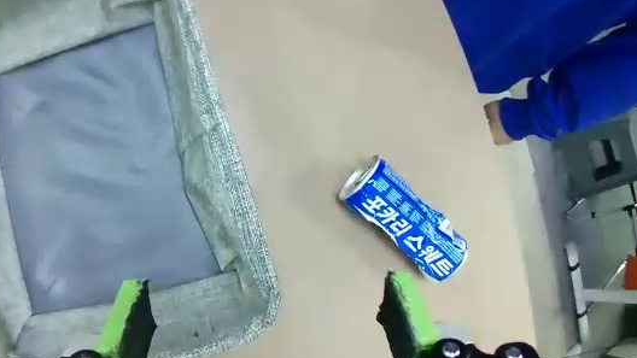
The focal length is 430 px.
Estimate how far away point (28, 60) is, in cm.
33.8
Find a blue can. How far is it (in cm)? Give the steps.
Pixel: (404, 219)
Opposite edges: (390, 238), (424, 201)
Size in pixels = √((424 - 390)² + (238 - 201)²) = 50 px
Actual size ≈ 4.3 cm
Depth = focal length · actual size / size in pixels = 430 · 4.3 / 50 = 37.0 cm
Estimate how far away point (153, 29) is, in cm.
37.3
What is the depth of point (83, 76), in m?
0.353
